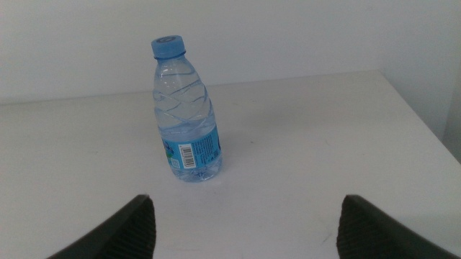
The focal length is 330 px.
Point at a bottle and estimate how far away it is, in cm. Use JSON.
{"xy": [184, 114], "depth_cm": 34.0}
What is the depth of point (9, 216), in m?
0.38
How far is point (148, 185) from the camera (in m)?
0.40
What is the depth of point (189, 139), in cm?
35.3
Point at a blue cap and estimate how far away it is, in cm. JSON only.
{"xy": [168, 49], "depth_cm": 31.5}
